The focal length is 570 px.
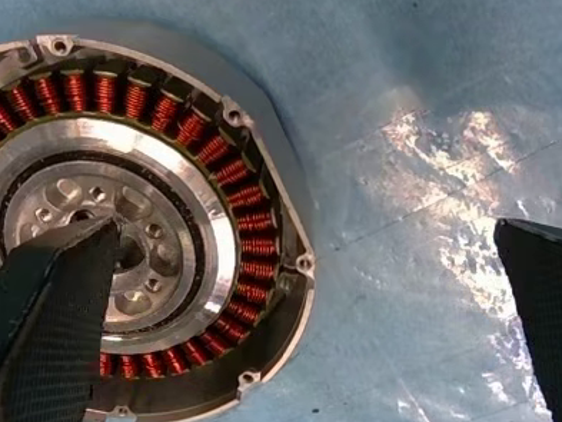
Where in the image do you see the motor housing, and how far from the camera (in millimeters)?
(169, 256), 123 millimeters

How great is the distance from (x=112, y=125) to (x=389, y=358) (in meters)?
0.10

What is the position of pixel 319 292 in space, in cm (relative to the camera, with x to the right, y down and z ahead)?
(1.0, 2.2, 15.4)

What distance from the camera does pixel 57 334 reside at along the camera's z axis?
75 mm

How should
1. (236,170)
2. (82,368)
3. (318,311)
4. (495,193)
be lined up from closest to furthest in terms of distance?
(82,368) → (236,170) → (495,193) → (318,311)

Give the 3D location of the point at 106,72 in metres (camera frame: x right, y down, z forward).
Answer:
(-0.033, -0.026, 0.104)

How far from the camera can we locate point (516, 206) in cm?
13.7

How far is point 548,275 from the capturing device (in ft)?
0.29

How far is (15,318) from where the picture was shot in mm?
67

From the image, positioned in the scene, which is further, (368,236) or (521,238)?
(368,236)

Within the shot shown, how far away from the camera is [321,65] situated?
0.411 ft

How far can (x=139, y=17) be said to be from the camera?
124mm

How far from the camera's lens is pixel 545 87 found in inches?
4.85

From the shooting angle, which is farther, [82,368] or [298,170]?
[298,170]

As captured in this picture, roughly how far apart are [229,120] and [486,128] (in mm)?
62

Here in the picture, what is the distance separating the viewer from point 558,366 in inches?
3.42

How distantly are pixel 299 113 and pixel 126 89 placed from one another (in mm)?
42

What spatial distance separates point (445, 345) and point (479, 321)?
0.039ft
